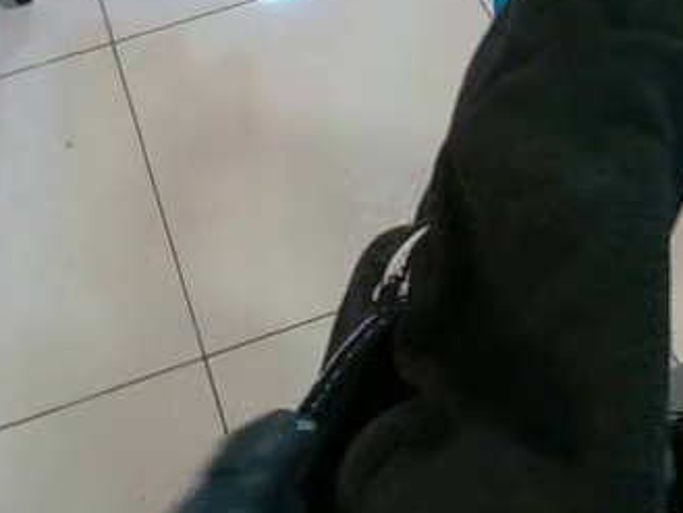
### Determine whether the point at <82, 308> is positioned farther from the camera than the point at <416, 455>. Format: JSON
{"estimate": true}

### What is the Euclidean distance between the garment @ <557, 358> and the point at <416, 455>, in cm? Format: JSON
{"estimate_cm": 2.4}

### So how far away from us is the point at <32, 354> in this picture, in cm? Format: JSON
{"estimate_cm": 101.1}

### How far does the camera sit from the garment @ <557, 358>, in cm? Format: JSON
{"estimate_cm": 9.7}

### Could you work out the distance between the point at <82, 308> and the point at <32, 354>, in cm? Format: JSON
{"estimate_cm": 7.7}

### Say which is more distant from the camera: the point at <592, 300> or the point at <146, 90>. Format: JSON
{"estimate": "point at <146, 90>"}

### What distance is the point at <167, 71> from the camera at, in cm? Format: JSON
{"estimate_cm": 121.3}

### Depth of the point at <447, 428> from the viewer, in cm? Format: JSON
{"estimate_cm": 10.7}

